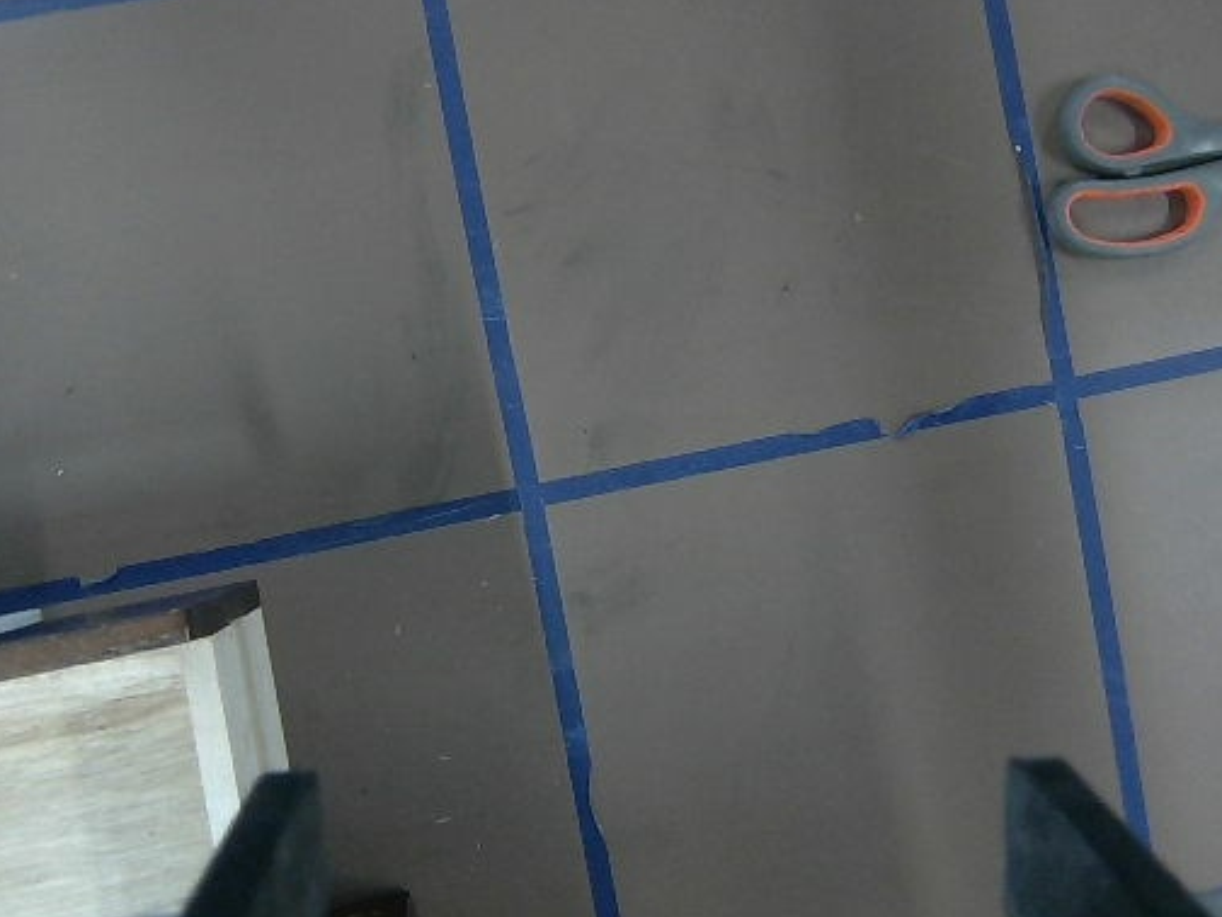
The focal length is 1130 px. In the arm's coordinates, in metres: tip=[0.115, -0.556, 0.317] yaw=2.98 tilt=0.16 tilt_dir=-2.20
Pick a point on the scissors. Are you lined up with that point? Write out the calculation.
Scissors: pixel (1189, 161)
Spot straight below the gripper: (556, 546)
Error right in the picture ≈ 0.281 m
Error up in the picture ≈ 0.160 m
Picture right, in the arm's axes = (cos(yaw), sin(yaw)) = (cos(2.98), sin(2.98)) = (-0.987, 0.161)
Picture up, in the arm's axes = (-sin(yaw), cos(yaw)) = (-0.161, -0.987)
Move = error right * picture right + error up * picture up = 0.281 * (-0.987, 0.161) + 0.160 * (-0.161, -0.987) = (-0.303, -0.113) m
Target = tip + move = (0.115, -0.556) + (-0.303, -0.113) = (-0.188, -0.669) m
Distance to move = sqrt((-0.303)^2 + (-0.113)^2) = 0.323 m
Lined up (within 0.02 m)? 0.323 >= 0.02, so no
